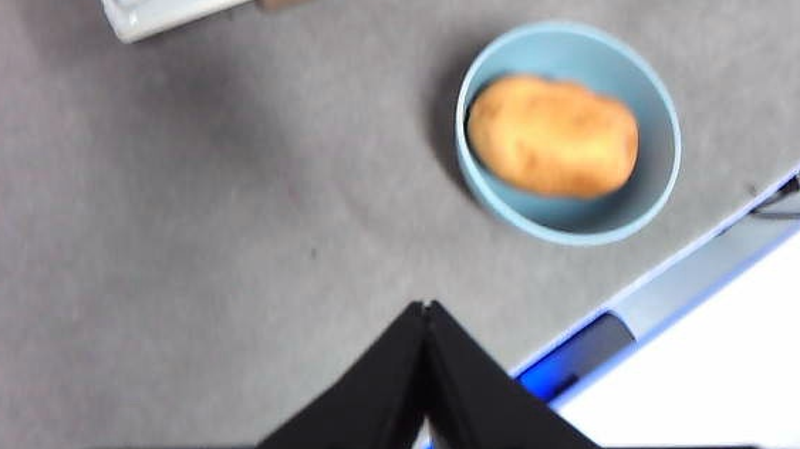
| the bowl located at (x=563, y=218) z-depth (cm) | 35.9 |
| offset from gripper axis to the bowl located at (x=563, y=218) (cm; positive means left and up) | [-7.6, -6.8] |
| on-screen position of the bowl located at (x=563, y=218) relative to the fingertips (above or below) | above |
